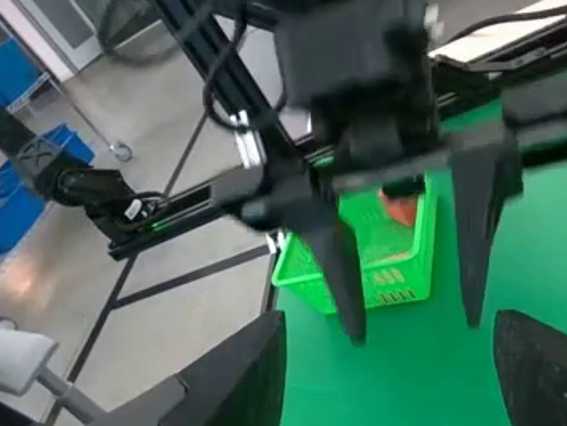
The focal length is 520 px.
Measure the point at 131,211 to the point at 349,152, straight line. [m]
0.459 m
Measure the point at 566,243 to the point at 51,254, straight line. [m]
3.007 m
Measure the point at 11,2 to the point at 406,184, straight line. [m]
4.530 m
Is the point at 406,184 farther from the camera than the point at 51,254?
no
How far into the scene is the point at 328,236, counting from the camera? [m]
0.254 m
